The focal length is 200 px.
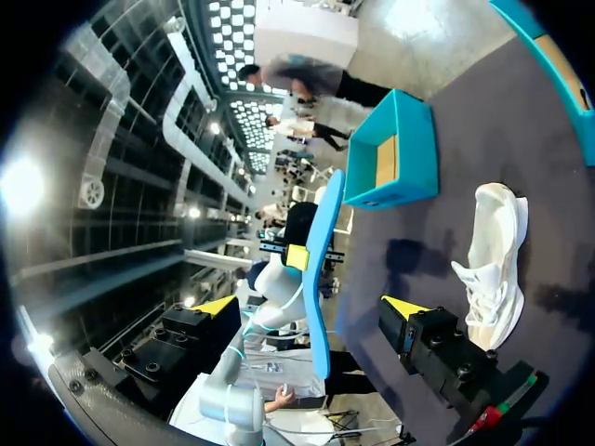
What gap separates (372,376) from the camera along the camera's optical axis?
1.743ft

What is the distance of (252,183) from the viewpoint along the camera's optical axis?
24.290ft

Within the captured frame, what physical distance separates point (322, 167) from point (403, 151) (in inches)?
216.95

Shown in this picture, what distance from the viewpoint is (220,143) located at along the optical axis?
661.6cm

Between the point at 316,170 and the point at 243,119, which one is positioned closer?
the point at 316,170

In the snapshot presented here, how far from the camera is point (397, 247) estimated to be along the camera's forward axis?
0.587 m

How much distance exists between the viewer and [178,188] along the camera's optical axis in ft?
16.709

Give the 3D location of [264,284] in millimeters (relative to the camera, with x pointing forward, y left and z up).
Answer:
(456, 113, -138)

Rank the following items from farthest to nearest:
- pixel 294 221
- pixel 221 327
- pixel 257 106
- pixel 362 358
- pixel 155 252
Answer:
pixel 257 106
pixel 155 252
pixel 362 358
pixel 294 221
pixel 221 327

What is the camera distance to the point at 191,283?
625.7 cm

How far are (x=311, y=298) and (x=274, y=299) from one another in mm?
301

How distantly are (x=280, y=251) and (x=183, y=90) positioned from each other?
6283 mm

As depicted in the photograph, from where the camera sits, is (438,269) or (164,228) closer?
(438,269)

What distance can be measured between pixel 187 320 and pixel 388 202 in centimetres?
63.3

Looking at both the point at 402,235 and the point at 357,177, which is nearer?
the point at 402,235

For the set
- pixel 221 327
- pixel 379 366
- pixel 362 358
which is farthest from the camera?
pixel 362 358

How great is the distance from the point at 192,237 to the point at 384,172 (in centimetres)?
722.5

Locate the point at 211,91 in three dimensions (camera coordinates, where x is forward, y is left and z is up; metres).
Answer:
(4.984, 3.489, 4.827)

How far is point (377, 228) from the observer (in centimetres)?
73.1

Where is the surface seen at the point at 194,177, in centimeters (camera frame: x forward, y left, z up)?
(581.9, 404.2, 176.6)

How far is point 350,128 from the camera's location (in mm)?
3609

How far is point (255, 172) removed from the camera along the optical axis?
7432 mm

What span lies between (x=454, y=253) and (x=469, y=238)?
55 millimetres
